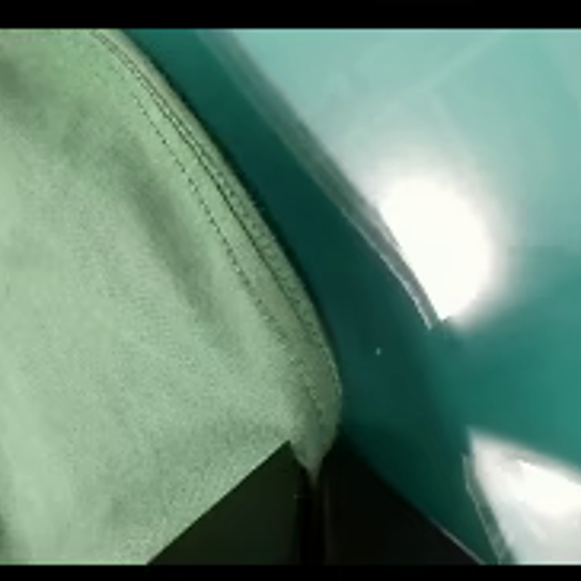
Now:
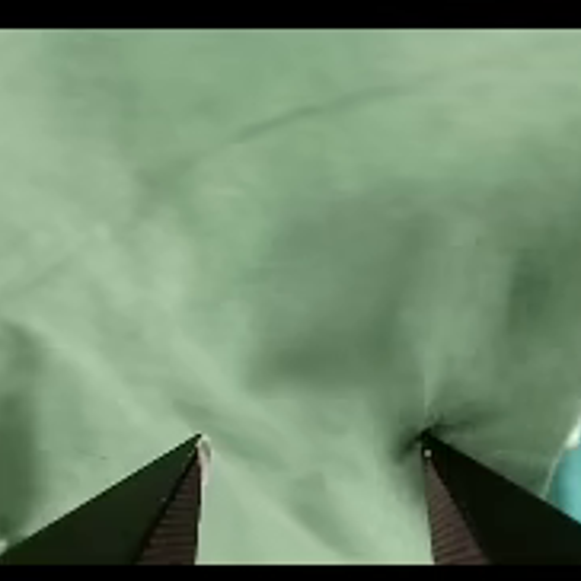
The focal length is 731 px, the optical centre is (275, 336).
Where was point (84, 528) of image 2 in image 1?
on the gripper
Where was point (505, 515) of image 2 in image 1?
on the gripper
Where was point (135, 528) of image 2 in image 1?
on the gripper
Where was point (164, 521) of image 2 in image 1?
on the gripper
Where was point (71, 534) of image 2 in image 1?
on the gripper
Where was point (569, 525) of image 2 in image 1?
on the gripper
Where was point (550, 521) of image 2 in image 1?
on the gripper
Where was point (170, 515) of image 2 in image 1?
on the gripper
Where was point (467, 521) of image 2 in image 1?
on the gripper
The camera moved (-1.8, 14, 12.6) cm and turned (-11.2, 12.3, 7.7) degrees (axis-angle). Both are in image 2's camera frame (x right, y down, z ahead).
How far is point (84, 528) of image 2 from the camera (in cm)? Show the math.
Same point in image 1: it moves with the camera, so can't triangulate
Depth by eye ~ 11.7 cm
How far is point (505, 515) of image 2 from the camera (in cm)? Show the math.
Same point in image 1: it moves with the camera, so can't triangulate
Depth by eye ~ 12.1 cm
